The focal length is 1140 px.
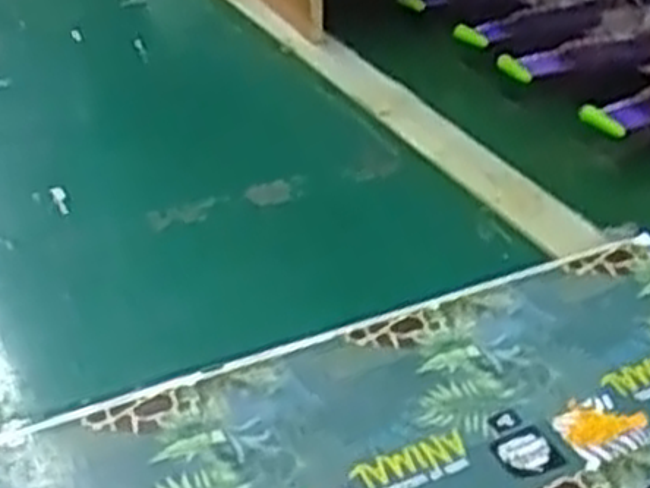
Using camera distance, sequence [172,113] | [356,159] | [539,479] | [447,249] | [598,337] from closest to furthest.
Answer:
[539,479] → [598,337] → [447,249] → [356,159] → [172,113]

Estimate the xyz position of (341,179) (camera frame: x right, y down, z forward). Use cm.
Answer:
(1.1, -4.3, 76.2)

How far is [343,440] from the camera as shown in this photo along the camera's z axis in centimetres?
54.5

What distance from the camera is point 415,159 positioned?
0.784 m

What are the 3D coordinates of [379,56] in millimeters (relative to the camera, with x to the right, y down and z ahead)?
(47, -161, 976)

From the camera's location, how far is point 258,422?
0.557 m

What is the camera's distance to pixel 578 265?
671 mm

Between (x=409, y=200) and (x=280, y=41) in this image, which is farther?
(x=280, y=41)

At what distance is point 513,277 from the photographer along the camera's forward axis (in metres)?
0.662

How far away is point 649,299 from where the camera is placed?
642 millimetres

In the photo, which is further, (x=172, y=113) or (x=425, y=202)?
(x=172, y=113)

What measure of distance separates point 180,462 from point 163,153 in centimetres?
34.1

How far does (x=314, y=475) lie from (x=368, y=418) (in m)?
0.046

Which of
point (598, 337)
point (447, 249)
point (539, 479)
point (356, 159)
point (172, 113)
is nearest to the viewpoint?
point (539, 479)

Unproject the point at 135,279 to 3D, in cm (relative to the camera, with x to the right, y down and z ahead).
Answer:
(-11.2, 2.1, 67.1)

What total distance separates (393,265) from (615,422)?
0.543 feet

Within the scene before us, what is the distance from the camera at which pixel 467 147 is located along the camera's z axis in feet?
2.592

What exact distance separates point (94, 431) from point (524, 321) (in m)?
0.240

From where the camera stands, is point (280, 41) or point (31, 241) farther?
point (280, 41)

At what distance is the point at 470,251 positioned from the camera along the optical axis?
679mm

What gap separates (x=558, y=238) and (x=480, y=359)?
0.134m

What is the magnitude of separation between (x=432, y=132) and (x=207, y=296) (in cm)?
23.6

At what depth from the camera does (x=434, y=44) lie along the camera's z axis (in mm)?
974
